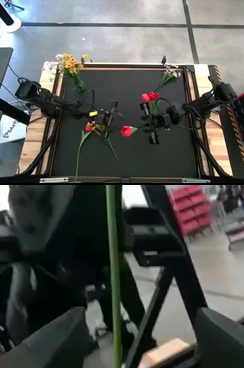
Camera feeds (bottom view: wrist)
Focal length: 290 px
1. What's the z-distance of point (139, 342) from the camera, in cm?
Around 57.1 centimeters.
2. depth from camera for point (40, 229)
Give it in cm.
Around 16.8 centimeters.
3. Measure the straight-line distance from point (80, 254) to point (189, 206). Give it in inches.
Around 210.8 inches.
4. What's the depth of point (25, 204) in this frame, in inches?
Around 6.9 inches.
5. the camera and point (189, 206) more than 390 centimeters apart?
Yes.
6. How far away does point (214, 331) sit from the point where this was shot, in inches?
Around 3.5 inches.
